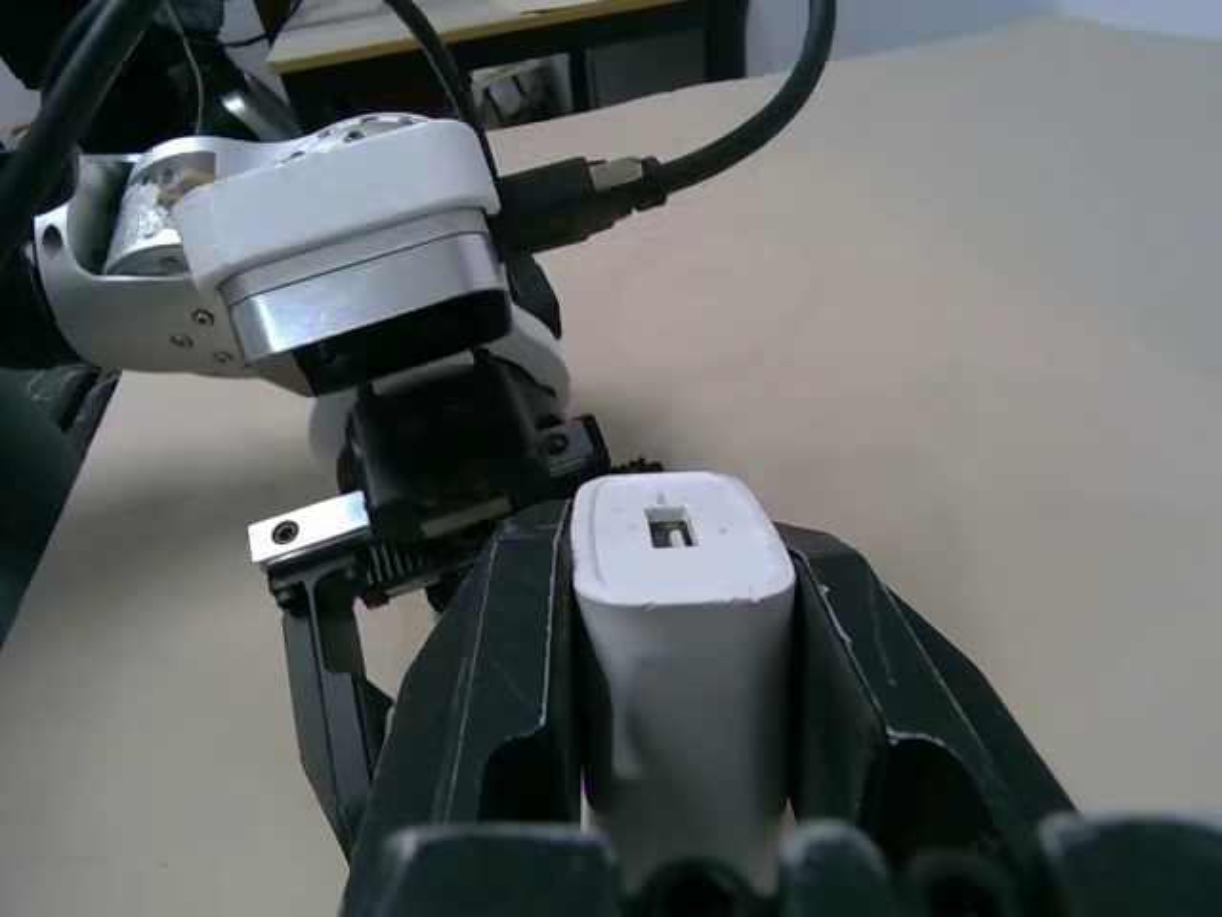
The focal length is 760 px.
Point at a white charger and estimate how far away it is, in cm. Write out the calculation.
Position in the image: (680, 562)
Opposite edges: (606, 682), (785, 682)
Apparent size = 785 - 606 = 179 px
Physical size ≈ 1.7 cm
Distance from the camera = focal length · physical size / apparent size = 760 · 1.7 / 179 = 7.2 cm
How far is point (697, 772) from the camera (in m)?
0.072
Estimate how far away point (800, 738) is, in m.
0.072
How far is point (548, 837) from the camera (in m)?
0.051
